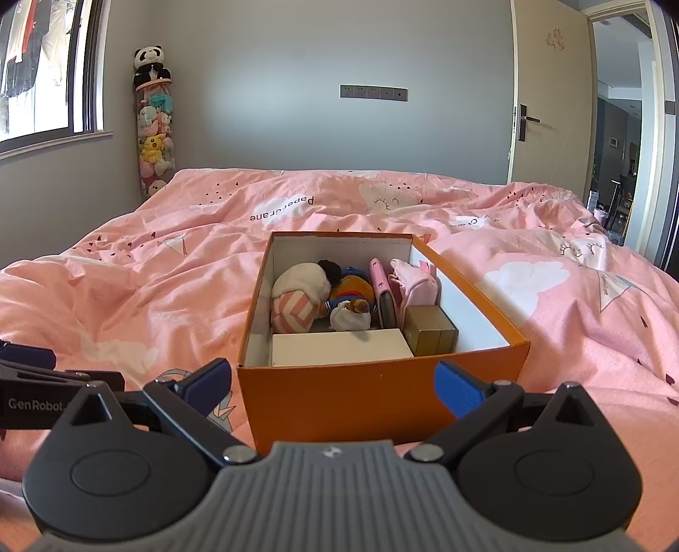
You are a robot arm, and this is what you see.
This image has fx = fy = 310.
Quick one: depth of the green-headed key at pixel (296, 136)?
I can't find the green-headed key in this picture.

Distance from camera to the orange box at pixel (340, 395): does it exceed 8.6 cm? Return a boolean.
true

